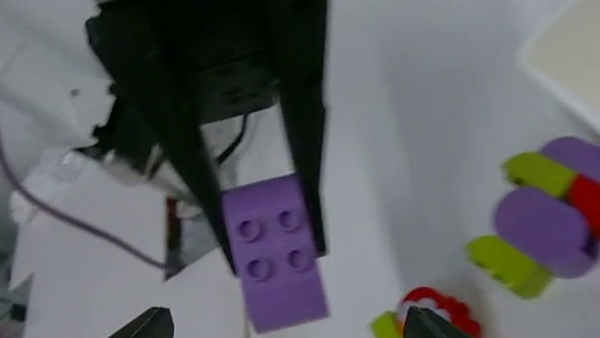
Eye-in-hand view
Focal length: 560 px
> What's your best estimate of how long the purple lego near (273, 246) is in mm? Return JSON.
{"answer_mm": 58}
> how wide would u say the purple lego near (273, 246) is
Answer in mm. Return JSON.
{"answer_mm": 32}
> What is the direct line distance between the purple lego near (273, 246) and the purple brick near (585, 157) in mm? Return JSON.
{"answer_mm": 221}
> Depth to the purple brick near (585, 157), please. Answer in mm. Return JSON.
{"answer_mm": 333}
